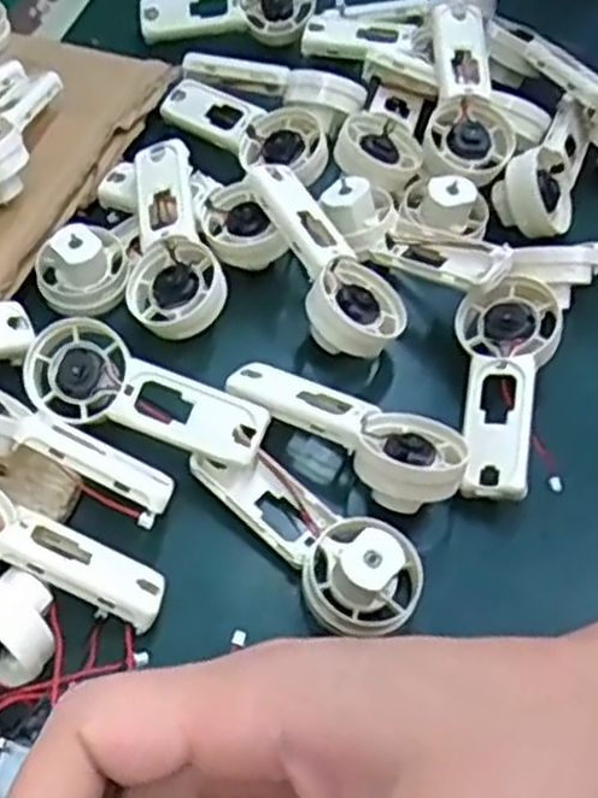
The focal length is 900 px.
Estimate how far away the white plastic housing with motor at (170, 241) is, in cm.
37.8
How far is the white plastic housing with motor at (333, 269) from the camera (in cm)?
36.8
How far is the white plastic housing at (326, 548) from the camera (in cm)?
31.6
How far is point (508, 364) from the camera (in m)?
0.333
